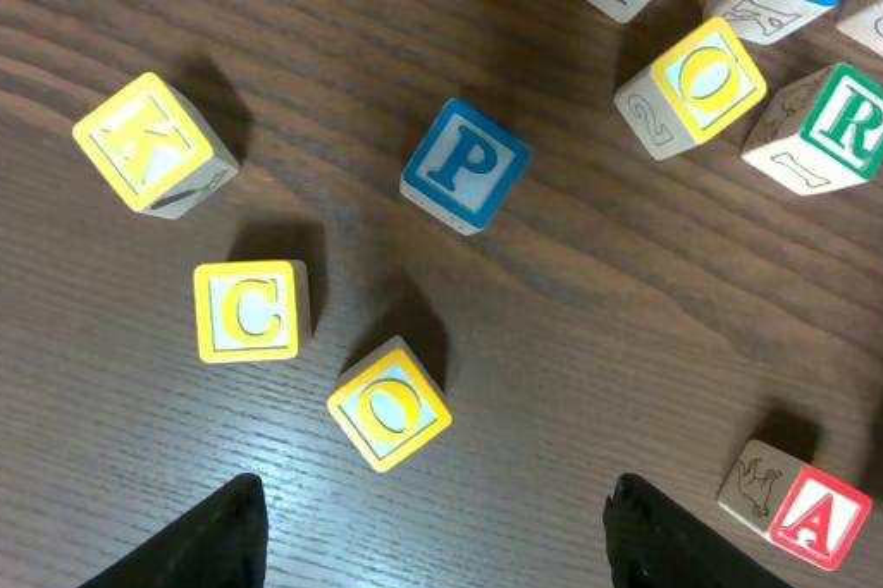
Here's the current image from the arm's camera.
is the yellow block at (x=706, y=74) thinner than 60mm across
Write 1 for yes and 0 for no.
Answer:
1
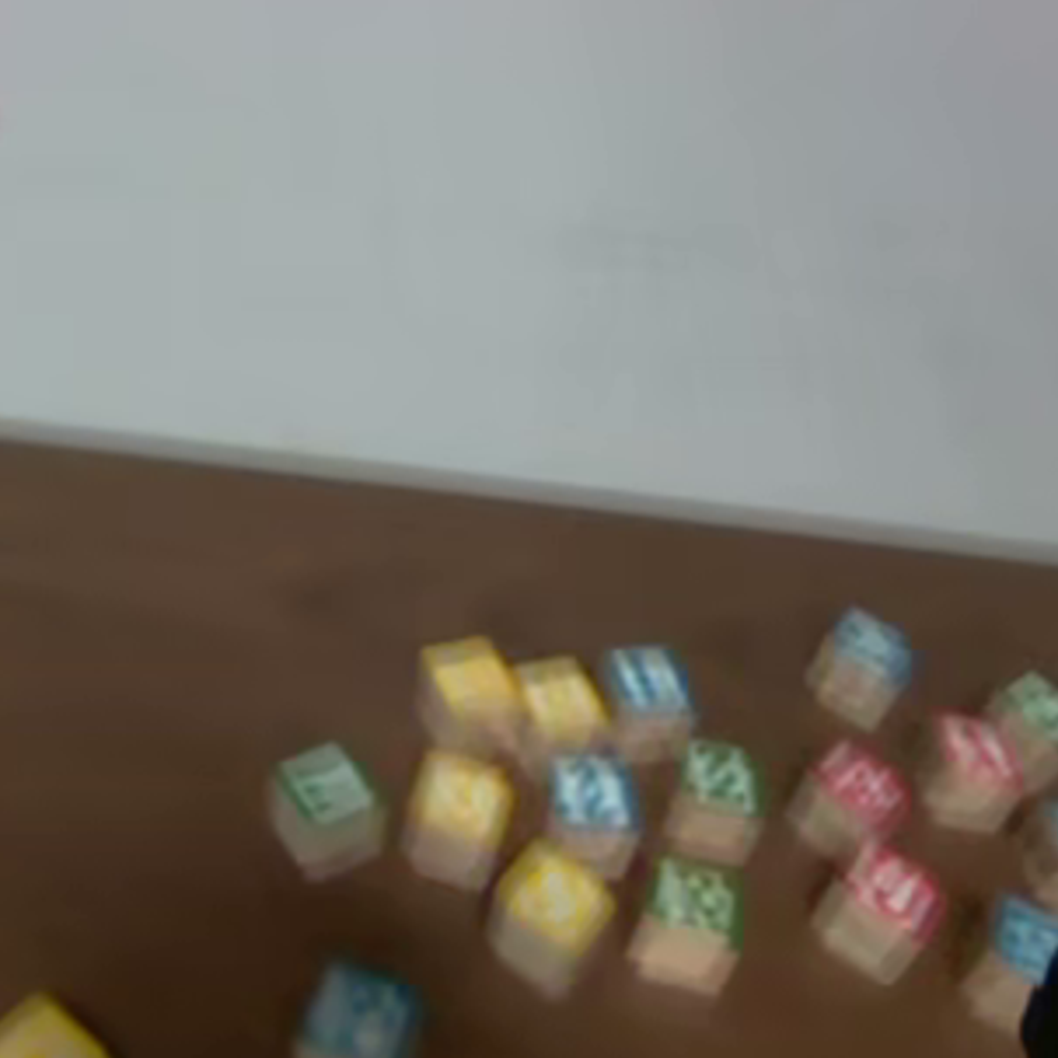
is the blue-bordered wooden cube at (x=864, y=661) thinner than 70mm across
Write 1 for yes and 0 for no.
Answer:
1
